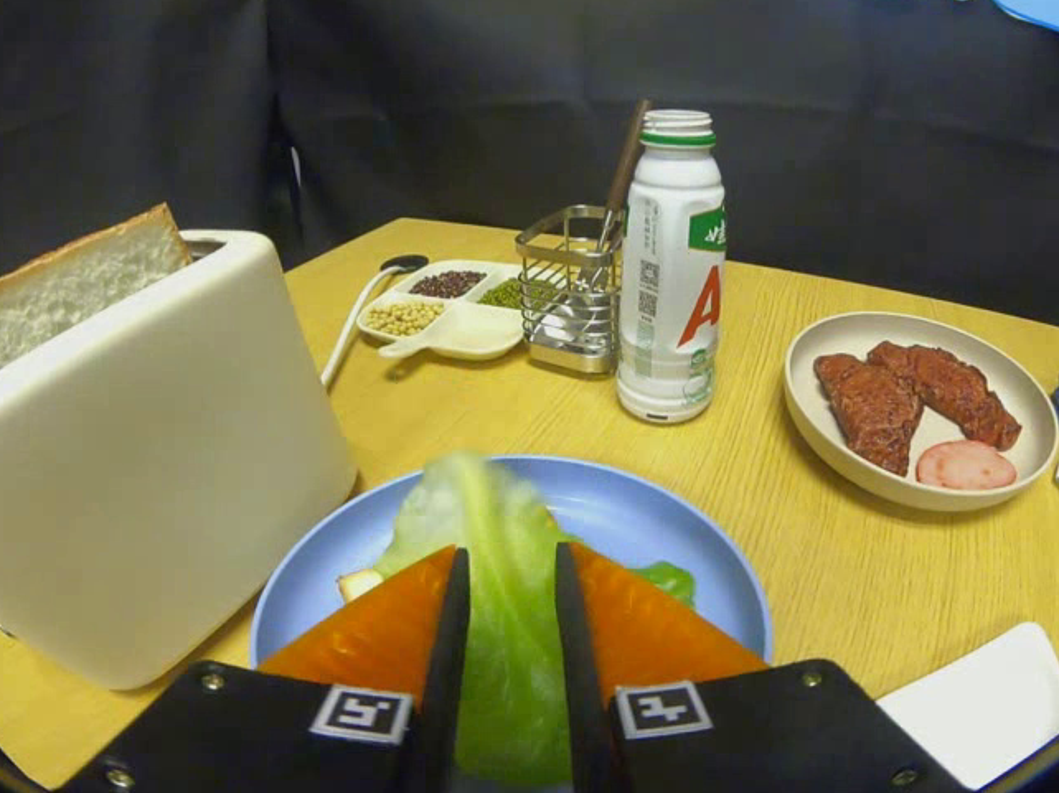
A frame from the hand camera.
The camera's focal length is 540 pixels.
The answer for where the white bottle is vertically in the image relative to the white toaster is up.
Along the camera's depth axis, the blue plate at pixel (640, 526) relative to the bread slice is farther.
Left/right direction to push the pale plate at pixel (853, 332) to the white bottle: left.
